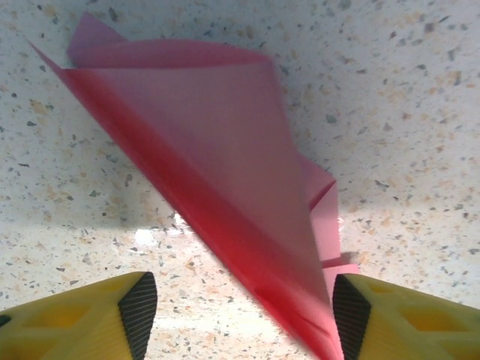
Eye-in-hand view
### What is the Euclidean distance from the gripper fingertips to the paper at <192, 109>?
The paper at <192, 109> is 0.059 metres away.

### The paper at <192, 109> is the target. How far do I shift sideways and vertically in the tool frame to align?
It's 0.017 metres left and 0.050 metres up in the gripper's frame.

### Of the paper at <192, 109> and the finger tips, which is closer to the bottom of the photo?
The finger tips are nearer the bottom of the photo than the paper at <192, 109>.

